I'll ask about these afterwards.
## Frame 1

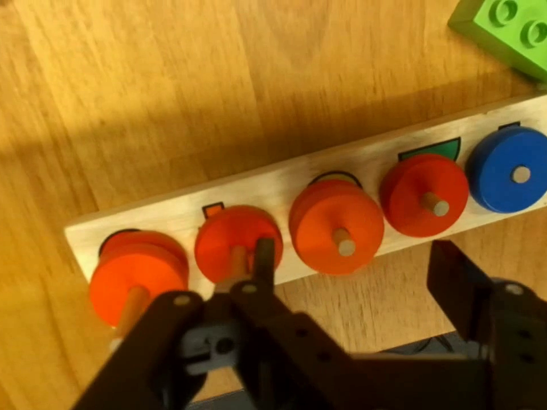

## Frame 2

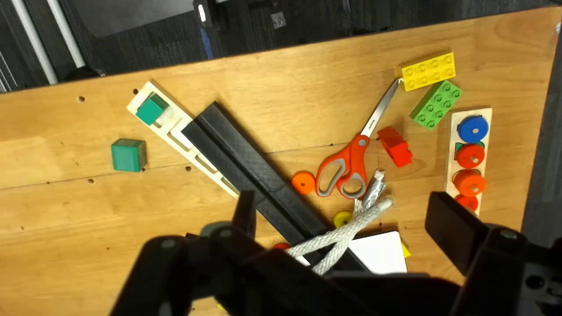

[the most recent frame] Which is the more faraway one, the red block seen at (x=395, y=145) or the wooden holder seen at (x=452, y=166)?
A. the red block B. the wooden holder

B

